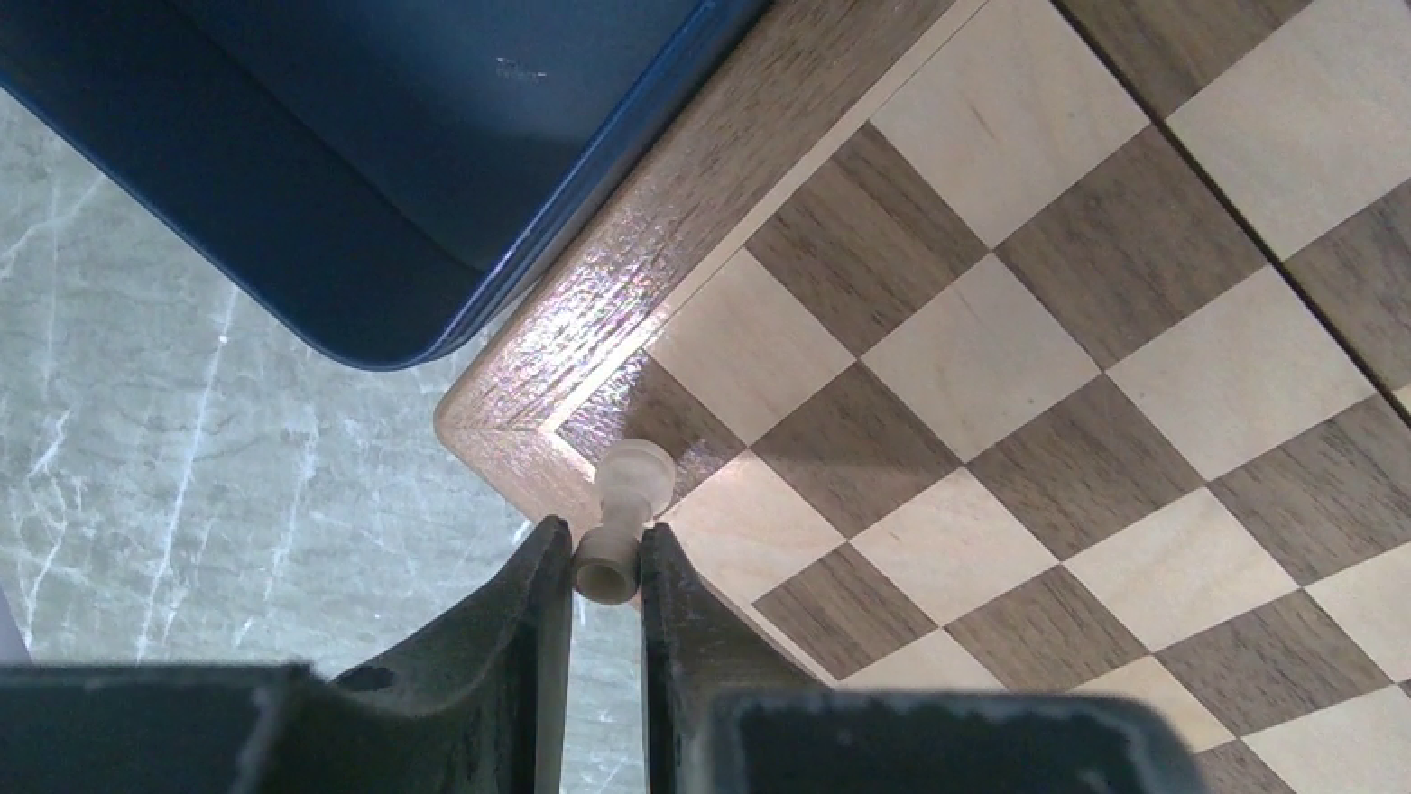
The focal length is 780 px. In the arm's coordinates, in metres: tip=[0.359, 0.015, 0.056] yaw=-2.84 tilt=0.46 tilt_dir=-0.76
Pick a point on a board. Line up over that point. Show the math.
Board: at (646, 208)
Spot straight below the gripper: (611, 529)
Gap right in the picture ≈ 0.000 m
Gap up in the picture ≈ 0.055 m
Picture right, in the arm's axes = (cos(yaw), sin(yaw)) = (cos(-2.84), sin(-2.84)) = (-0.955, -0.297)
Picture up, in the arm's axes = (-sin(yaw), cos(yaw)) = (0.297, -0.955)
Move = gap right × picture right + gap up × picture up = 0.000 × (-0.955, -0.297) + 0.055 × (0.297, -0.955) = (0.016, -0.053) m
New position = tip + move = (0.359, 0.015) + (0.016, -0.053) = (0.375, -0.038) m
Distance to move = √(0.016² + (-0.053)²) = 0.055 m
Lined up already (within 0.02 m)? 0.055 ≥ 0.02, so no
